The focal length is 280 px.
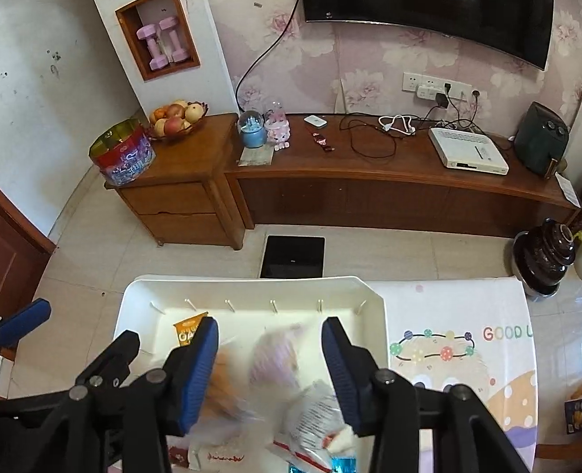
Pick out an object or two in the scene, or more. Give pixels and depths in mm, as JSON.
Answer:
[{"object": "table", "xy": [456, 302], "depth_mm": 328}]

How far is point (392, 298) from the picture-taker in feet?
1.13

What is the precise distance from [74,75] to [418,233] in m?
2.59

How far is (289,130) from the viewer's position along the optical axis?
1.09m

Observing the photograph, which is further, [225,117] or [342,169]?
[225,117]

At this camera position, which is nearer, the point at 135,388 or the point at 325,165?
the point at 135,388

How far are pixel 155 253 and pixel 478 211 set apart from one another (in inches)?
60.31

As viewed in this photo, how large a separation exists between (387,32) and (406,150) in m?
0.49

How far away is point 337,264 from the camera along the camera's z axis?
112.1 cm

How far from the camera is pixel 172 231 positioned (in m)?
1.16

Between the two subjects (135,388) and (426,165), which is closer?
(135,388)

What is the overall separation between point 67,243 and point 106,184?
97.4 centimetres

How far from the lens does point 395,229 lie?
1.18 meters

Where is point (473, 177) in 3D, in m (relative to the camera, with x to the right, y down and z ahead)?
(0.703, -0.236, 0.863)

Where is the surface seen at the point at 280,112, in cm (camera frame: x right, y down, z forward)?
(-3.7, -50.7, 103.4)

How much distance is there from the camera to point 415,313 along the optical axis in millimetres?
329

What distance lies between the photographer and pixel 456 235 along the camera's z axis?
3.720 feet

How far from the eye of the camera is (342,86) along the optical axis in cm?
102.7
